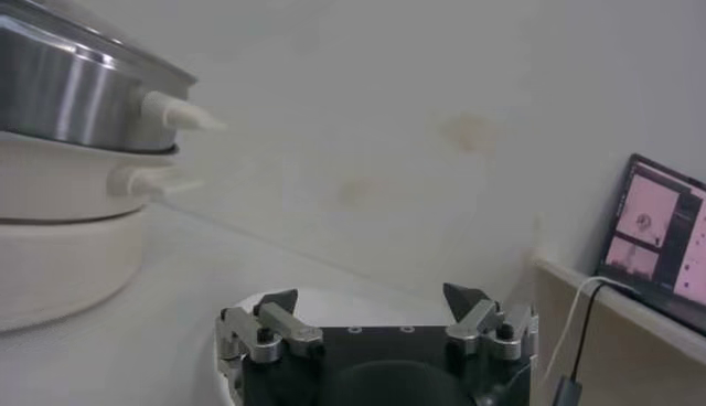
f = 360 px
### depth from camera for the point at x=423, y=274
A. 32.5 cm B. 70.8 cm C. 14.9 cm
B

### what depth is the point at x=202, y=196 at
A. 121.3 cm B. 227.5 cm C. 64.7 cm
C

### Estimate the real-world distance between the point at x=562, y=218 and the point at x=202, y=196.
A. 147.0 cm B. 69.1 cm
B

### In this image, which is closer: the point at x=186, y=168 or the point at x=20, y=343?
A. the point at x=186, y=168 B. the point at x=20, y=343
B

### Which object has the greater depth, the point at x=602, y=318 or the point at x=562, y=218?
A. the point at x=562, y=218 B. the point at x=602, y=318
A

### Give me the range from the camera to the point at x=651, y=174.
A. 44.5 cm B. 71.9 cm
B

